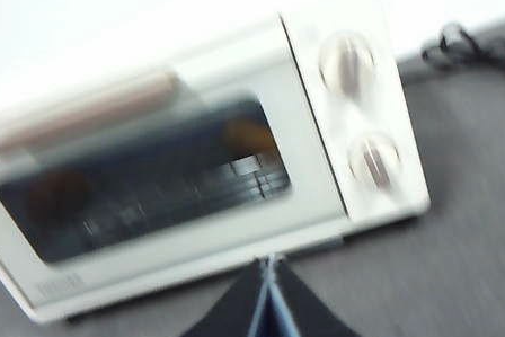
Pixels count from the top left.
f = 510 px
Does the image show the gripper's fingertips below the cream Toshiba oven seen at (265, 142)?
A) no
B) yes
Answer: B) yes
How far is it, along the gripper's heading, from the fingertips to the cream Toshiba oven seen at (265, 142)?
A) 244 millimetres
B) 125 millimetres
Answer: A) 244 millimetres
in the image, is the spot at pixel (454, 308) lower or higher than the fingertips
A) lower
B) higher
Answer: A) lower
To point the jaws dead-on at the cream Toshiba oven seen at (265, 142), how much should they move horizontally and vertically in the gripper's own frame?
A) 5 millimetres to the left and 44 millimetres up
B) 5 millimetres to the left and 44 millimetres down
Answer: B) 5 millimetres to the left and 44 millimetres down
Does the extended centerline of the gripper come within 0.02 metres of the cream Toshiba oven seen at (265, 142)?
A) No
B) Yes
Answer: A) No
